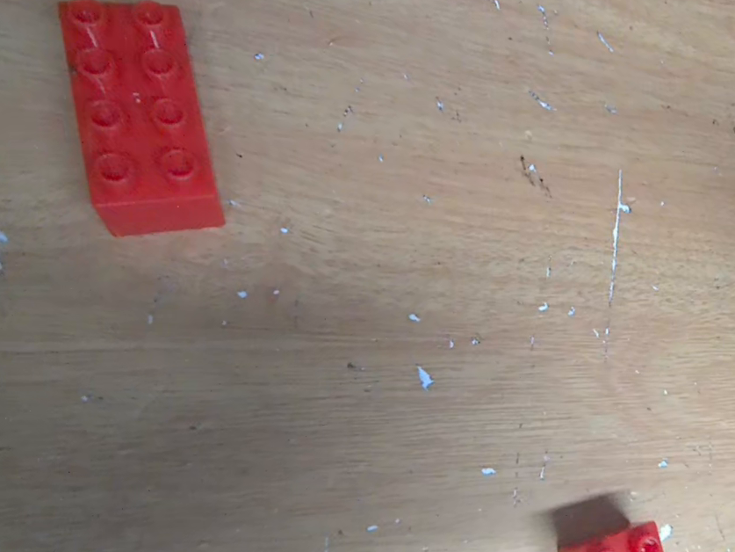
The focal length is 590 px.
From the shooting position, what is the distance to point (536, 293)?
9.01 inches

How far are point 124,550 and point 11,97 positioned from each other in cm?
13.7

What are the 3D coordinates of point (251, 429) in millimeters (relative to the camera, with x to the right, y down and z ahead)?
(-34, 47, 204)

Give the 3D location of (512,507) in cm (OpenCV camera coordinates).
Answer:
(5.0, 7.7, 19.9)

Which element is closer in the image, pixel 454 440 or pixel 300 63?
pixel 454 440

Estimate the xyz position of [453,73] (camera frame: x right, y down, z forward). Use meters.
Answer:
(0.038, -0.079, 0.261)

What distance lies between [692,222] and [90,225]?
0.23 meters

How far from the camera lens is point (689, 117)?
26.9 cm

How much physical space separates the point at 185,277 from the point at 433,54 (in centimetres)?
12.8

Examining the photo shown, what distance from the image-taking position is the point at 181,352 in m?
0.21

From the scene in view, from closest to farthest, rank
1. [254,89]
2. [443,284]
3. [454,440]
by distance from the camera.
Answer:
[454,440], [443,284], [254,89]

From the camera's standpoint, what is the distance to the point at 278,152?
24.0cm

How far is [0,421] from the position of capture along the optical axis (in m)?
0.20

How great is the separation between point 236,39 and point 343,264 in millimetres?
88

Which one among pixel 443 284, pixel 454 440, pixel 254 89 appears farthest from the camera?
pixel 254 89

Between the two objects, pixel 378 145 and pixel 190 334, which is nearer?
pixel 190 334

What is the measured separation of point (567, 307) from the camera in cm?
22.8

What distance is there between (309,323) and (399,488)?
0.06m

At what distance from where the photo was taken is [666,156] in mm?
259

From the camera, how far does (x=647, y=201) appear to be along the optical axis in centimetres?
24.9

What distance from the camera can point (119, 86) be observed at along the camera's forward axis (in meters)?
0.22
